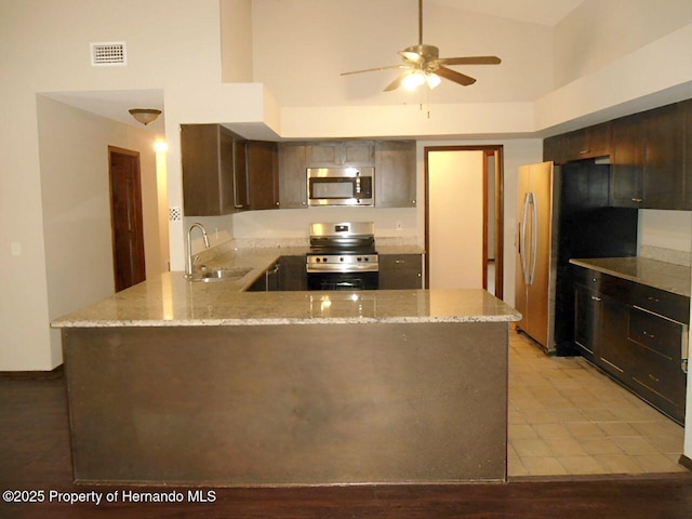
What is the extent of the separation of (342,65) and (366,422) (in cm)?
445

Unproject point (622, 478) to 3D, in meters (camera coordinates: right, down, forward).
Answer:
(1.45, 1.15, 2.94)

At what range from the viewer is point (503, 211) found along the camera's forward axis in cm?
632

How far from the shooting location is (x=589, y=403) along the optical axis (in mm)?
3984

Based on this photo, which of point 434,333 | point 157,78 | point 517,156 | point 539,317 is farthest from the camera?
point 517,156

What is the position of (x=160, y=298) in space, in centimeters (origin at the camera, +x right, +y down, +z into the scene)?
(-109, 23, 329)

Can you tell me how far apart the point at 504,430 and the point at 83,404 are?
2149mm

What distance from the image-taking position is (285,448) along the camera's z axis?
2852 millimetres

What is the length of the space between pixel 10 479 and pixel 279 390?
157 cm

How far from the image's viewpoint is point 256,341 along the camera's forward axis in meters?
2.79

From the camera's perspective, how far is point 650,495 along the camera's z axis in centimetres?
278

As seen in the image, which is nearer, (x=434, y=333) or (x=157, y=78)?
(x=434, y=333)

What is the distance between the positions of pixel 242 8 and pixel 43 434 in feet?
13.2

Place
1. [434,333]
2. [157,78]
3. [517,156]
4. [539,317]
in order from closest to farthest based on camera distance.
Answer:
[434,333] < [157,78] < [539,317] < [517,156]

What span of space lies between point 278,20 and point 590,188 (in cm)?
369

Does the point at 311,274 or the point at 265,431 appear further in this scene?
the point at 311,274

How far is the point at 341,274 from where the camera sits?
19.2 ft

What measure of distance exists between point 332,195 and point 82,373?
3.75 metres

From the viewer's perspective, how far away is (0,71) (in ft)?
14.0

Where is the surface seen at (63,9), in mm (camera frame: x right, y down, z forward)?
(-2063, -1826, 4074)

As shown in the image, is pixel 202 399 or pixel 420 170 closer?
pixel 202 399

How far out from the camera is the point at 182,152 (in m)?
4.20

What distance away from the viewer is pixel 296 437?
284 centimetres
